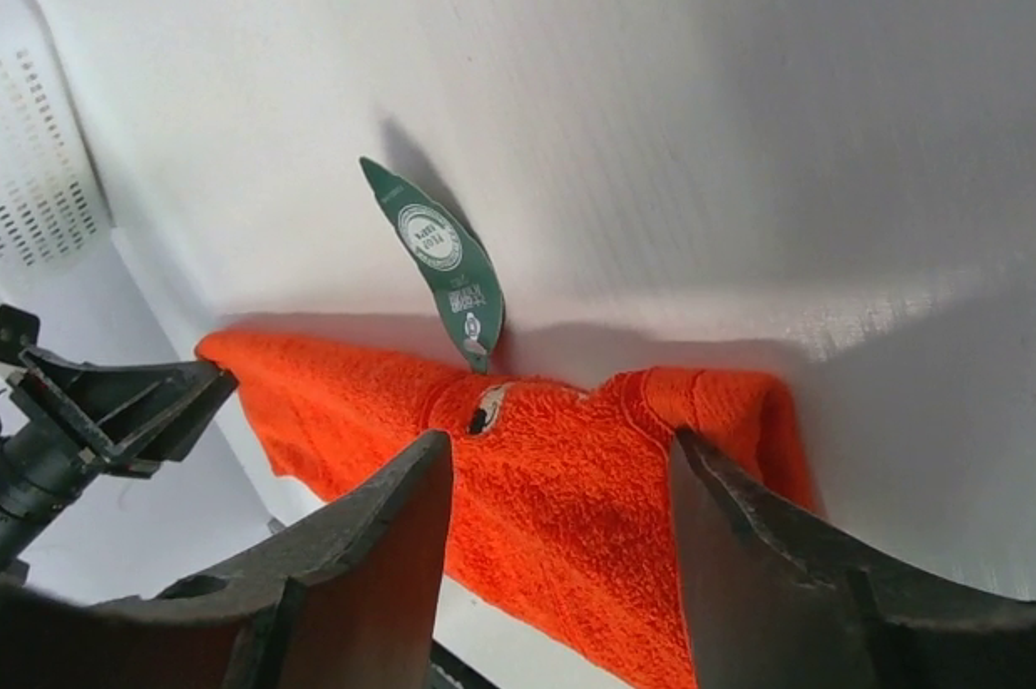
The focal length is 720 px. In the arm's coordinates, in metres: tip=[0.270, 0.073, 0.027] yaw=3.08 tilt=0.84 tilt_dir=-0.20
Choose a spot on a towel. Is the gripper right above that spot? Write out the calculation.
Towel: pixel (561, 552)
Spot straight below the gripper: (594, 419)
Offset right in the image ≈ -0.001 m
Offset up in the image ≈ -0.047 m
Image right, in the arm's axes = (cos(yaw), sin(yaw)) = (cos(3.08), sin(3.08)) = (-0.998, 0.062)
Image up, in the arm's axes = (-sin(yaw), cos(yaw)) = (-0.062, -0.998)
Move = offset right × image right + offset up × image up = -0.001 × (-0.998, 0.062) + (-0.047) × (-0.062, -0.998) = (0.004, 0.047) m
Target = tip + move = (0.270, 0.073) + (0.004, 0.047) = (0.274, 0.120) m
Length of the move = √(0.004² + 0.047²) = 0.047 m
Lined up (within 0.02 m)? 0.047 ≥ 0.02, so no
